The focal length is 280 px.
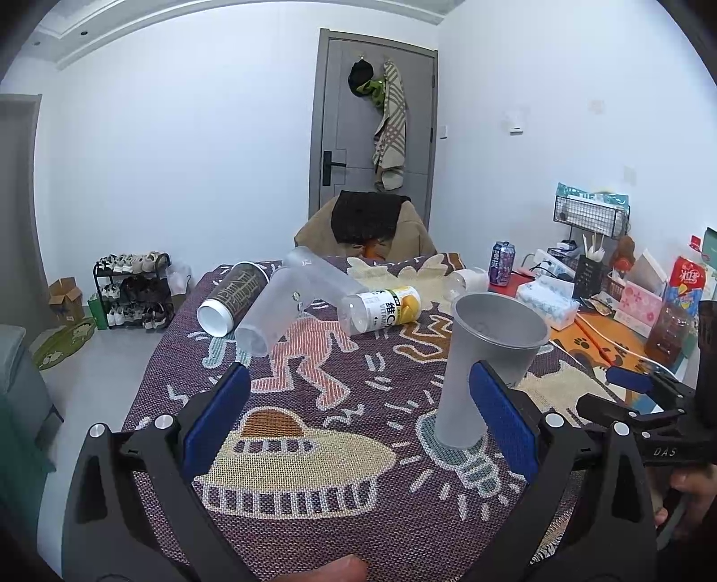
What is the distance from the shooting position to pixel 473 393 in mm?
108

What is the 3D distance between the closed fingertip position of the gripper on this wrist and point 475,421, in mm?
160

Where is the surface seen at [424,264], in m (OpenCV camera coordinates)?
(0.168, -0.056, 0.687)

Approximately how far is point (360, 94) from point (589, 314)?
1.79m

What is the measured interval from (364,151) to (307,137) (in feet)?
1.30

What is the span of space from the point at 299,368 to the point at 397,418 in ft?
0.48

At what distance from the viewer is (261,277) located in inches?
18.48

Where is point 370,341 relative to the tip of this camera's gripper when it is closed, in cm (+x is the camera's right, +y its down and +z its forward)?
(1.9, 5.1, 29.1)

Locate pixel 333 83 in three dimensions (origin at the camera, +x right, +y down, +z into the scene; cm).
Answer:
(-16.4, -134.2, 145.9)

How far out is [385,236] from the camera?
3.660ft

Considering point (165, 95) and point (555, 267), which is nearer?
point (555, 267)

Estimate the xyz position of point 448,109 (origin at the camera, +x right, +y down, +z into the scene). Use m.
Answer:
(0.619, -1.220, 1.544)

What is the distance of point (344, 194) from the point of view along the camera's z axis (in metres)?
1.18

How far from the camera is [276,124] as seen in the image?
150.0 cm

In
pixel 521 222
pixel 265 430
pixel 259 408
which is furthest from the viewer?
pixel 521 222

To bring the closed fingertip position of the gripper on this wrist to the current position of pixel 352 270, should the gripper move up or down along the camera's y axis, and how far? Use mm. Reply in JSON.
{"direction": "up", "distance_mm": 73}

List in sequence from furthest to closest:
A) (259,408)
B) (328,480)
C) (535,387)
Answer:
(535,387) → (259,408) → (328,480)

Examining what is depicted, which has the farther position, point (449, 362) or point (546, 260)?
point (546, 260)

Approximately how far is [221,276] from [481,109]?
157.5 cm

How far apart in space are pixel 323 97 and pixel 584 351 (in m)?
1.87

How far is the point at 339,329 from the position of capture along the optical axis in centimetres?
45.1

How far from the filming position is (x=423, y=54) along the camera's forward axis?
1.48m

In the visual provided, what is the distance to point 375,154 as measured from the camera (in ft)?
5.56

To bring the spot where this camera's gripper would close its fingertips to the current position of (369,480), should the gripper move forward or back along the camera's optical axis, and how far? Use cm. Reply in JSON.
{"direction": "forward", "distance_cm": 7.6}

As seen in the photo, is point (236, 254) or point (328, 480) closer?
point (328, 480)

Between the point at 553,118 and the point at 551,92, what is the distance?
13.2 centimetres

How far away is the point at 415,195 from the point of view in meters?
1.92
